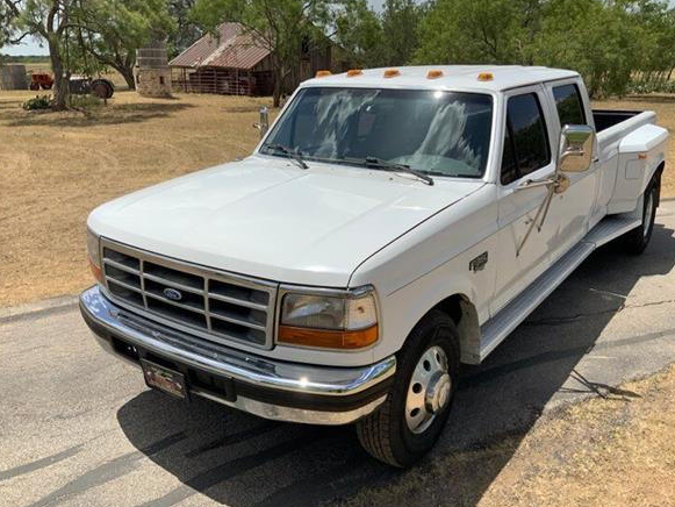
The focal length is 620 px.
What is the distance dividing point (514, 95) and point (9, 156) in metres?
13.7

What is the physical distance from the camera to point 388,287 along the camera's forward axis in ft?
8.79

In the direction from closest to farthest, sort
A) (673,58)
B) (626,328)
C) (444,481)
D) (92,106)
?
(444,481) < (626,328) < (92,106) < (673,58)

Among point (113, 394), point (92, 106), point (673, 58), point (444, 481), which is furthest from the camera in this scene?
point (673, 58)

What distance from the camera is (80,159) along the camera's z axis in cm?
1389

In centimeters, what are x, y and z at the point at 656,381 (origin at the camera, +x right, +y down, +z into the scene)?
(211, 85, 407)

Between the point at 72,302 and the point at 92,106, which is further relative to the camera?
the point at 92,106

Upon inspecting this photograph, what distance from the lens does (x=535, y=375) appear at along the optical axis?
4192 millimetres

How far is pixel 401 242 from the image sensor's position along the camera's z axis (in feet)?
9.12

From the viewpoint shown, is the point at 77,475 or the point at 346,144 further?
the point at 346,144

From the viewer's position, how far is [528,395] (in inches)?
155

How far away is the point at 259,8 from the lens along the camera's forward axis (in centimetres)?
2743

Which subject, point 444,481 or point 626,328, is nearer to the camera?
point 444,481

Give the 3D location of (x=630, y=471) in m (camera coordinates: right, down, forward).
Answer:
(1.52, 1.13, 3.20)

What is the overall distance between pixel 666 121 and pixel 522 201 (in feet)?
74.4

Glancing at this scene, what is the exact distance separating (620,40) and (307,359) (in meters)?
30.6

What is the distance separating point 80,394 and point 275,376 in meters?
1.92

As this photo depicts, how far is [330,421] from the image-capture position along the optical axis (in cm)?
266

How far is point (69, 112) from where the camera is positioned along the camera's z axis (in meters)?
25.4

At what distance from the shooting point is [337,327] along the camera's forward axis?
8.57 feet

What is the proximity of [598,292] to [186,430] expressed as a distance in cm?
389

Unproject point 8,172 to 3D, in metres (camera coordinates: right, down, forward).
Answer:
(-6.42, -1.58, 12.25)

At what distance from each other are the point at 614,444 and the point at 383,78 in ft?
8.93
